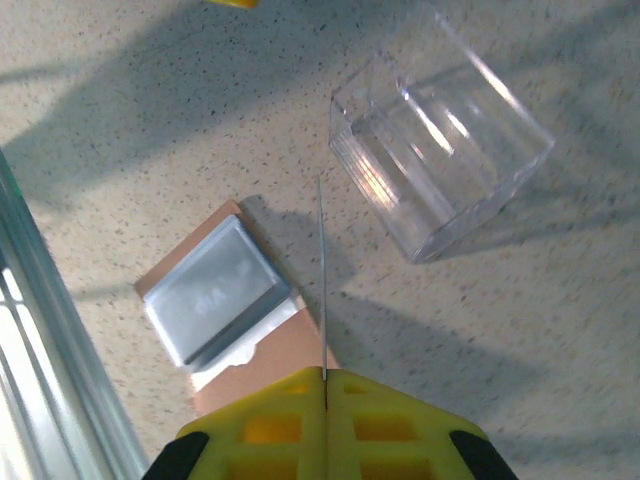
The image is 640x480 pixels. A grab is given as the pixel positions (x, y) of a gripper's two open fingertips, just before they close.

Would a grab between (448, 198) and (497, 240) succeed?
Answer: Yes

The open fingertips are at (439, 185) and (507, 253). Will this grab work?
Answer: Yes

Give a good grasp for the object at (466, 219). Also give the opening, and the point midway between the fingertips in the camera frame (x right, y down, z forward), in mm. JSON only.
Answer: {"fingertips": [[453, 198], [490, 239]], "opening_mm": 32, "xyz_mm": [89, -15, 232]}

